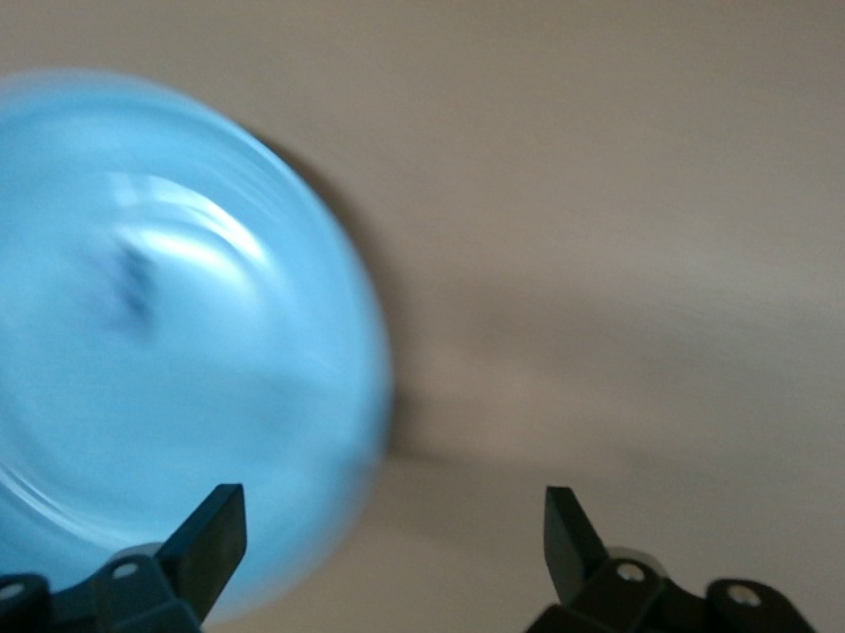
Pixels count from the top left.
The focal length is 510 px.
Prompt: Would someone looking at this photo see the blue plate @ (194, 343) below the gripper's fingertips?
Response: no

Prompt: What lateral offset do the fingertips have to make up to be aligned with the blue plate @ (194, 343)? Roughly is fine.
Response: left 3in

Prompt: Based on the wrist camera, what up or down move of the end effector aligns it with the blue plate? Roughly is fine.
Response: up 2in

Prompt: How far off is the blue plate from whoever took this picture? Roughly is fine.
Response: 8in

